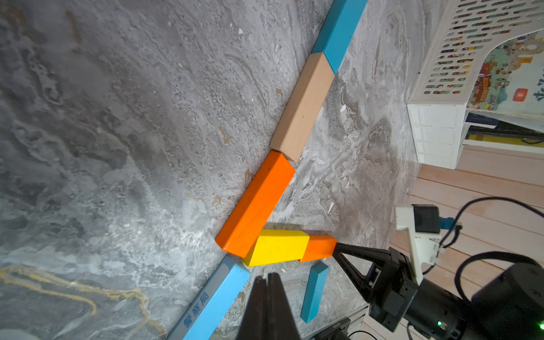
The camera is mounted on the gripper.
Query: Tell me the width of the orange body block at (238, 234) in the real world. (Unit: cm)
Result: About 3 cm, judging by the image.
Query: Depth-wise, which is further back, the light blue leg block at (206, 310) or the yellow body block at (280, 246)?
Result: The yellow body block lies farther out.
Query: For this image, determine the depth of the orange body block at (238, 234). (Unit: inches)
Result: Approximately 6 in.
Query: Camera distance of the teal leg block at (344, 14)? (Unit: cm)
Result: Somewhere near 17 cm.
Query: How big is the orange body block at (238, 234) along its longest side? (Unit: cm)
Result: I'd put the orange body block at (238, 234) at 9 cm.
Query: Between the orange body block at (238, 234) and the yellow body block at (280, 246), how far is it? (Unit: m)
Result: I get 0.06 m.
